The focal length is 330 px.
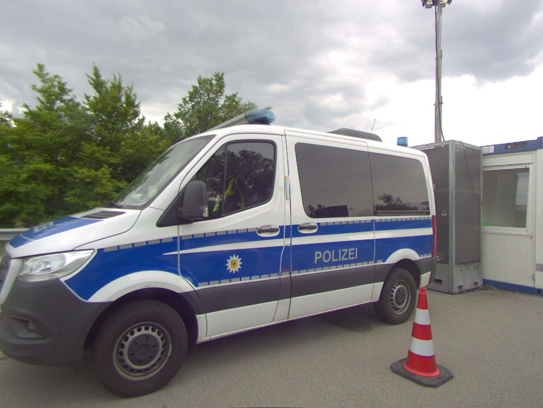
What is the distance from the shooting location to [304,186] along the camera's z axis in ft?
11.4

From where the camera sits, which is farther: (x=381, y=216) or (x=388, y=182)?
(x=388, y=182)

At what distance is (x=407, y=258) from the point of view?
175 inches

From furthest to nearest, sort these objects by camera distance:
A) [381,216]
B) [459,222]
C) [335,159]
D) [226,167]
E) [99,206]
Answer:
[459,222]
[226,167]
[381,216]
[335,159]
[99,206]

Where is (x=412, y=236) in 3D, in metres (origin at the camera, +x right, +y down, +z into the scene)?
(1.90, 0.42, 4.54)

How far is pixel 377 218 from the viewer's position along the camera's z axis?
4205 millimetres

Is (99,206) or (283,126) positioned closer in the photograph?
(99,206)

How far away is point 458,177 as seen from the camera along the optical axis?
20.7 feet

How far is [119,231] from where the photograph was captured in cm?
256

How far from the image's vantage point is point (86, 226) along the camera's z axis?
2.49m

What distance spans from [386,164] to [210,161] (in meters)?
2.51

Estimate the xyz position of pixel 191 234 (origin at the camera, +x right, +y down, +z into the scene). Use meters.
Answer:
(-0.68, 0.24, 2.79)

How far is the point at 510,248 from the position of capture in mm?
6472

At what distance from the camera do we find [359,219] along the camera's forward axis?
4006 millimetres

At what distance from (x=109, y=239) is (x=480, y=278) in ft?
23.2

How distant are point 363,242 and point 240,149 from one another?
2.12 metres

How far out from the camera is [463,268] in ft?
20.8

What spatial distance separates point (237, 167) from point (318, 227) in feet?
5.07

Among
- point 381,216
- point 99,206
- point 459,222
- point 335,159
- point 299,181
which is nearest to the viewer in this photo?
point 99,206

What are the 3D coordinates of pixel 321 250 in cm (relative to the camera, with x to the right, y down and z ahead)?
(55, 49, 366)

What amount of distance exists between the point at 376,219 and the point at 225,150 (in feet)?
6.75

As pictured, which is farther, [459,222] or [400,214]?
[459,222]

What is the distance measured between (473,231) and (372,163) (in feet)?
11.2
